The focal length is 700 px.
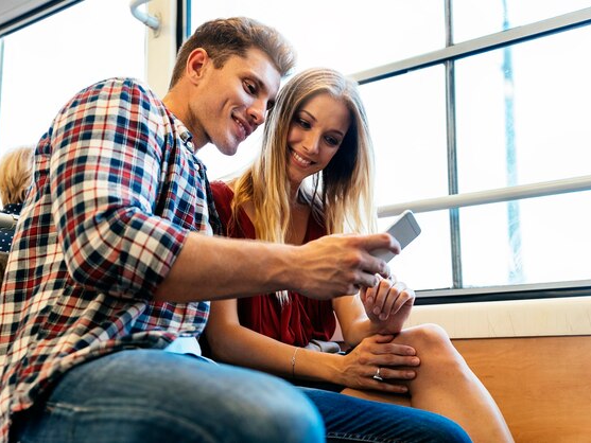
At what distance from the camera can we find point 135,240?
2.14 feet

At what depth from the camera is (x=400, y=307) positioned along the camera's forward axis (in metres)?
1.11

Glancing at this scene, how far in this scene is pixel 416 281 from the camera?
161 centimetres

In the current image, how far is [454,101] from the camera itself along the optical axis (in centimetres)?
160

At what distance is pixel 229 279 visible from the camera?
0.68m

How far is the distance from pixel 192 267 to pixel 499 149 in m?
1.08

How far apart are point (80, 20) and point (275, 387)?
241 cm

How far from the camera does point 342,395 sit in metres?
1.05

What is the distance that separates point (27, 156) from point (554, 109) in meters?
1.39

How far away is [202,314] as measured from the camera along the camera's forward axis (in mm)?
804

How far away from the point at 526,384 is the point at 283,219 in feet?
1.79

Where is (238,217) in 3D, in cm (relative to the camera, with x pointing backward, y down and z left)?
(-124, -1, 10)

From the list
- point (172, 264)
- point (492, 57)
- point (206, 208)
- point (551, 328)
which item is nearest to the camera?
point (172, 264)

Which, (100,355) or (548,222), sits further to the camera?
(548,222)

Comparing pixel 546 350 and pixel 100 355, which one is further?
pixel 546 350

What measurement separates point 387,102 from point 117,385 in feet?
4.21

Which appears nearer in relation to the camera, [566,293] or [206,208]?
[206,208]

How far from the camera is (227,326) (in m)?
1.11

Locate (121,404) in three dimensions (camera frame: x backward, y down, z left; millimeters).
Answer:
(-563, 148, 140)

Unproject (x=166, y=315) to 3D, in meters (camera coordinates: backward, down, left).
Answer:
(-0.77, 0.10, 0.14)

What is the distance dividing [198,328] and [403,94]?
1.06m

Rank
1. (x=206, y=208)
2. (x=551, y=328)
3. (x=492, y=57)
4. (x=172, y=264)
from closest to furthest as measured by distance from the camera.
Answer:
(x=172, y=264), (x=206, y=208), (x=551, y=328), (x=492, y=57)

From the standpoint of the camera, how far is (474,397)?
1.07 meters
